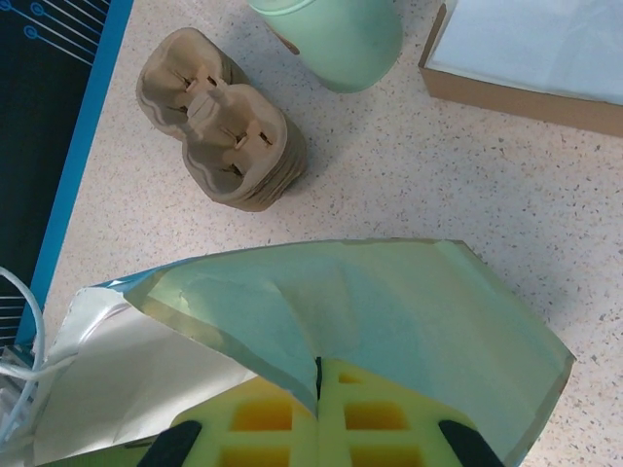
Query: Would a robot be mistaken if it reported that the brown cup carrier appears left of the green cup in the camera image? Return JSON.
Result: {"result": "no"}
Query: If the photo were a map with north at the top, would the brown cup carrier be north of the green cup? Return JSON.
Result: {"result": "no"}
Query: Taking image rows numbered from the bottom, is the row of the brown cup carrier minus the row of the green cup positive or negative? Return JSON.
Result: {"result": "negative"}
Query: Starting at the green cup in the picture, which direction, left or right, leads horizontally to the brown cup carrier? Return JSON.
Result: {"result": "left"}
